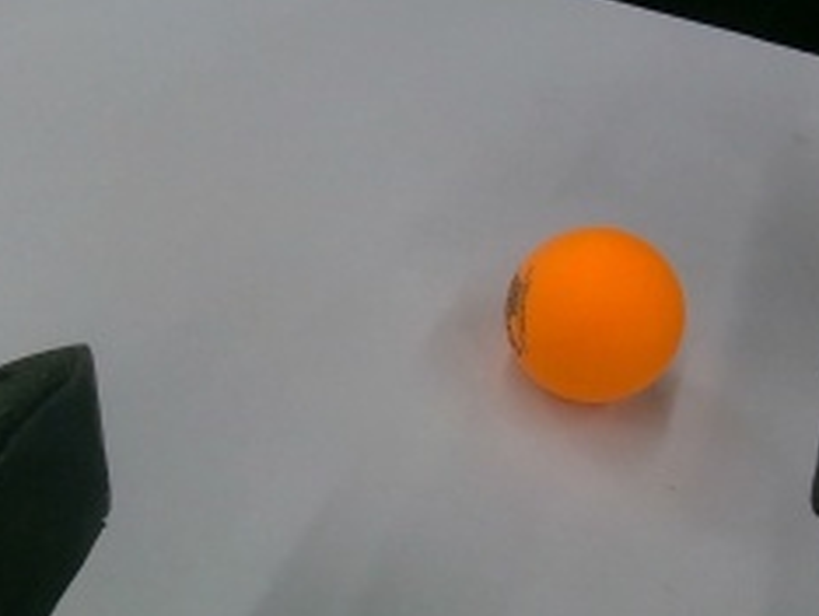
| width (the ball) | 4 cm |
| sensor-to-ball distance | 16 cm |
